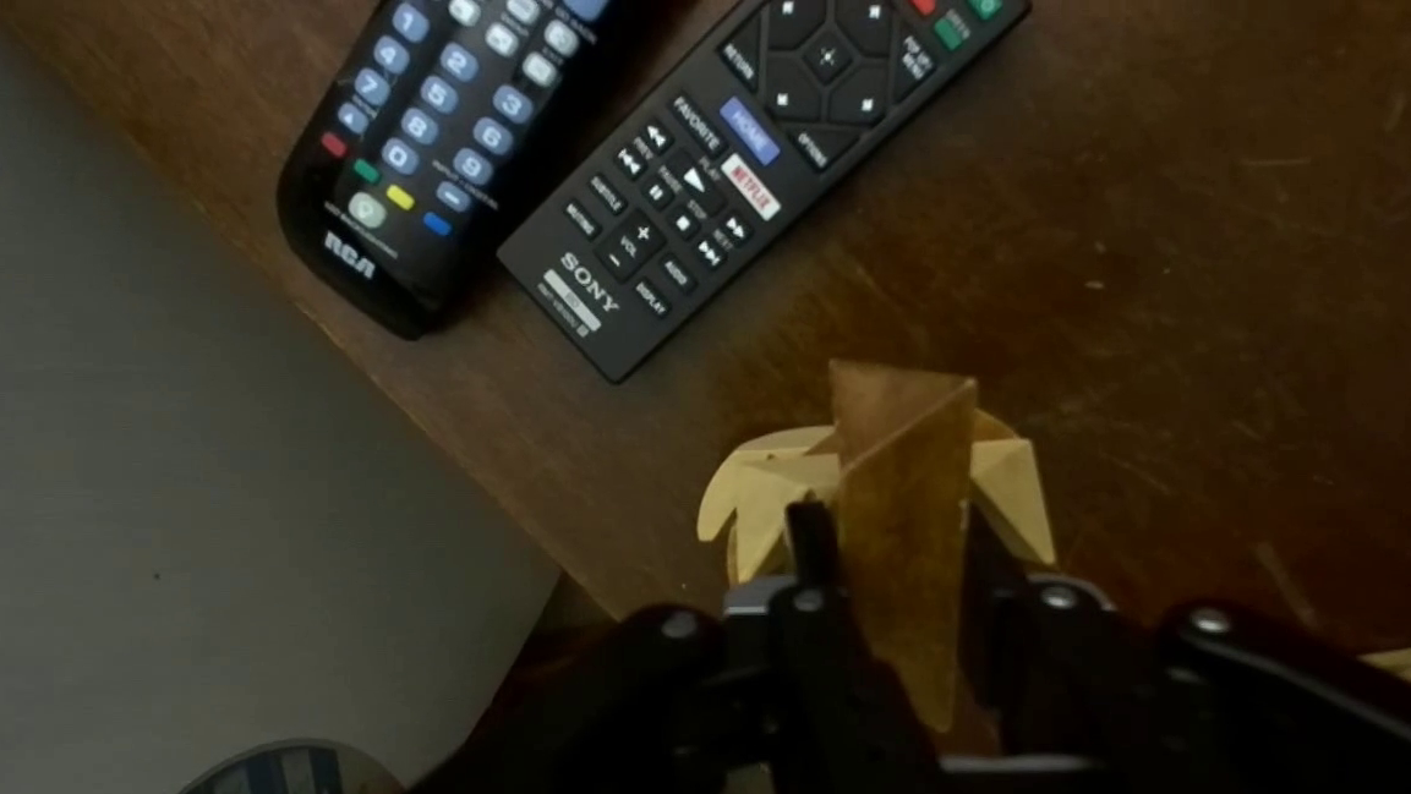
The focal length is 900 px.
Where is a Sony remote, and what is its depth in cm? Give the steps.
Location: (732, 178)
Edge pixels: (692, 52), (821, 195)
Span in pixels = √((821 − 692)² + (195 − 52)²) = 193 px
Real span ≈ 4.2 cm
Distance from the camera = focal length × real span / span in pixels = 900 × 4.2 / 193 = 19.6 cm
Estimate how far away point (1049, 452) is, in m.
0.238
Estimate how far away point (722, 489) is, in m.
0.215
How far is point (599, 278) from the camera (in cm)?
21.3
